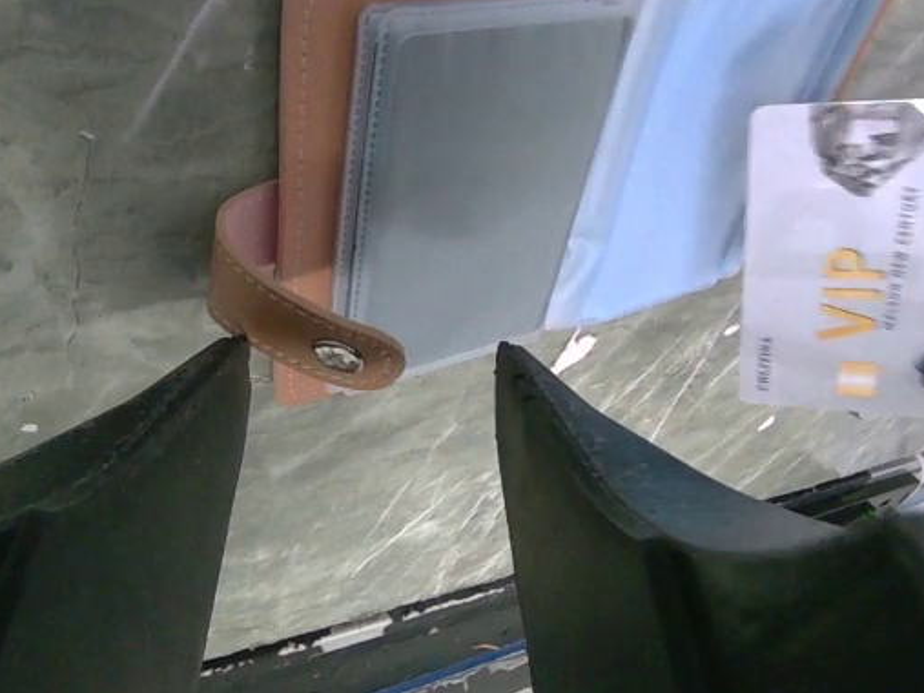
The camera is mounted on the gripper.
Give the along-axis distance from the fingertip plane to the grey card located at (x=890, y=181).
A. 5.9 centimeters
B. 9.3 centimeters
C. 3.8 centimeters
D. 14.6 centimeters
C.
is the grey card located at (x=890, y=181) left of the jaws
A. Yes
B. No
B.
